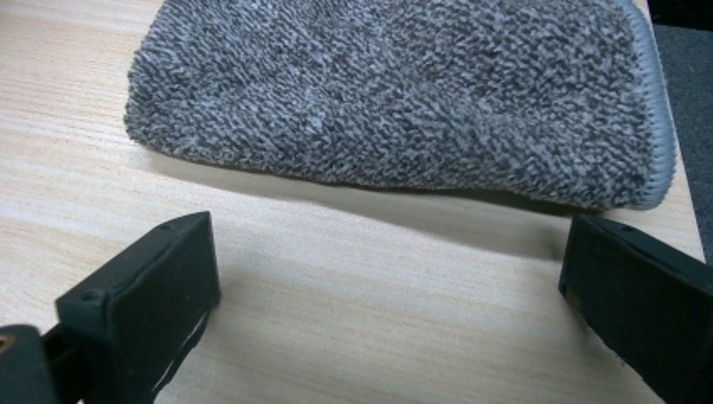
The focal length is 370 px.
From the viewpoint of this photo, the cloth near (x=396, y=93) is 3.9 inches away.
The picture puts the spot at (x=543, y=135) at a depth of 3.6 inches.
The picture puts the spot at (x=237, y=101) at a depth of 4.2 inches.
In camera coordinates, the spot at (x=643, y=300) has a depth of 2.5 inches.
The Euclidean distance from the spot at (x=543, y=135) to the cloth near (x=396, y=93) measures 1.5 inches.
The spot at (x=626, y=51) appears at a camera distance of 3.5 inches.
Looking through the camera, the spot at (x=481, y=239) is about 4.1 inches away.
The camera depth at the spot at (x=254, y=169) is 4.5 inches.
